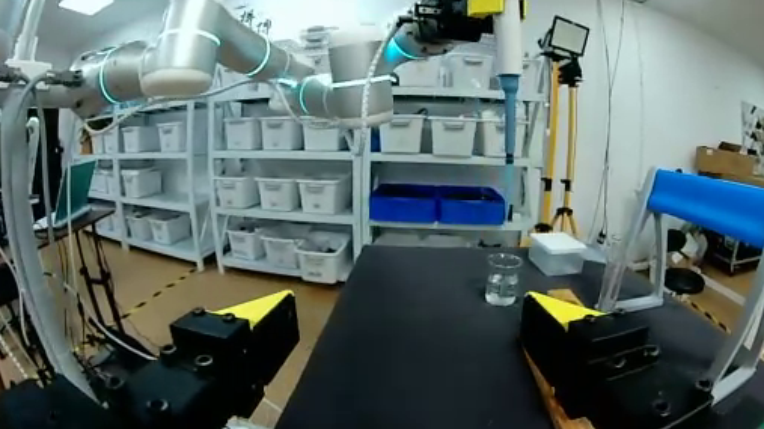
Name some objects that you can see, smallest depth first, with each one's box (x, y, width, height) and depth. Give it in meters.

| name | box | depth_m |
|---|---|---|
| white storage bin | [529, 233, 57, 44] | 0.644 |
| white storage bin | [479, 114, 48, 44] | 1.857 |
| white storage bin | [429, 116, 49, 41] | 1.862 |
| white storage bin | [380, 114, 45, 40] | 1.903 |
| blue storage bin | [439, 187, 67, 39] | 1.904 |
| white storage bin | [297, 232, 54, 52] | 1.922 |
| blue storage bin | [369, 184, 70, 39] | 1.939 |
| white storage bin | [297, 175, 54, 39] | 2.011 |
| white storage bin | [303, 117, 44, 34] | 2.015 |
| white storage bin | [215, 176, 44, 33] | 2.021 |
| white storage bin | [261, 116, 42, 35] | 2.034 |
| white storage bin | [225, 117, 37, 34] | 2.046 |
| white storage bin | [256, 178, 44, 33] | 2.048 |
| white storage bin | [261, 226, 49, 43] | 2.050 |
| white storage bin | [228, 221, 37, 39] | 2.138 |
| white storage bin | [146, 212, 45, 33] | 2.179 |

